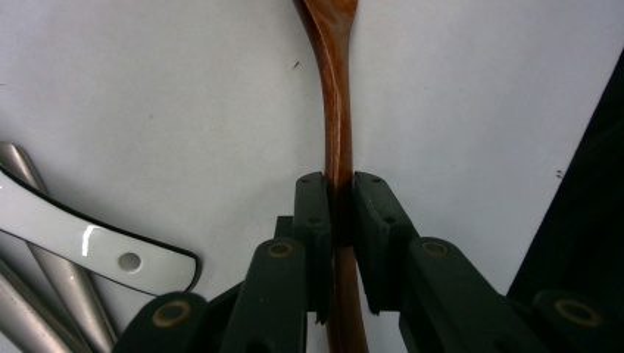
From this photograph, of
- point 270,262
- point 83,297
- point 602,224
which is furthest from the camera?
point 602,224

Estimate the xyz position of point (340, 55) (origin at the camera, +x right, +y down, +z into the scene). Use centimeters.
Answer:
(0.8, -3.4, 8.9)

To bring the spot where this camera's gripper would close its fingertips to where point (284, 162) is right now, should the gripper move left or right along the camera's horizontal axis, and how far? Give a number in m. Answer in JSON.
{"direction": "left", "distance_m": 0.019}

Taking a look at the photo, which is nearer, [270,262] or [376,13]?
[270,262]

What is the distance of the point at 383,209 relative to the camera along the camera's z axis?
0.08 m

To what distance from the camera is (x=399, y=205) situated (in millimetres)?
77

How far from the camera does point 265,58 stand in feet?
0.38

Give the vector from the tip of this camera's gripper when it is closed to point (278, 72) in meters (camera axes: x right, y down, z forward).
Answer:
(-0.021, -0.045, 0.001)

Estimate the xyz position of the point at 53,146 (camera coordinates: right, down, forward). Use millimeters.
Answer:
(-89, -11, 110)

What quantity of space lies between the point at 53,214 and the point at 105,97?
0.04 meters

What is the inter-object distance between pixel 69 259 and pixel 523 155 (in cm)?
15.8

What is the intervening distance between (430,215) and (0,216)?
0.455ft

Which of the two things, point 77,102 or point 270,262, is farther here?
point 77,102

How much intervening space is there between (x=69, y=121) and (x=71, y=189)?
0.02m

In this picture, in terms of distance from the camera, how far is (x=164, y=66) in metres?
0.11

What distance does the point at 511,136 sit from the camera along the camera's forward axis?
0.12 m

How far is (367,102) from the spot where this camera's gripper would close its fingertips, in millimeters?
36

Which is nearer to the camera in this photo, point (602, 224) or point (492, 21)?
point (492, 21)

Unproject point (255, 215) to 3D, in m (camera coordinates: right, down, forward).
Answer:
(-0.020, 0.013, 0.112)

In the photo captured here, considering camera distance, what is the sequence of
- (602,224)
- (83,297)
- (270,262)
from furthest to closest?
1. (602,224)
2. (83,297)
3. (270,262)

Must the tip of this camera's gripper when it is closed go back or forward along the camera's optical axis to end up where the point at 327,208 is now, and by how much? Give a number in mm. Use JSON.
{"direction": "back", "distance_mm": 33}

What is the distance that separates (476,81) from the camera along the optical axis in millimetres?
118

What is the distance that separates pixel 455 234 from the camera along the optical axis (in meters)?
0.12

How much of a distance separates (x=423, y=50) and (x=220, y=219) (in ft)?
0.32

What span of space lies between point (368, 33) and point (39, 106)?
11.9cm

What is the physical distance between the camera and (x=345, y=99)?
88 millimetres

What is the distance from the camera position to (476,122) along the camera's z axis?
0.12m
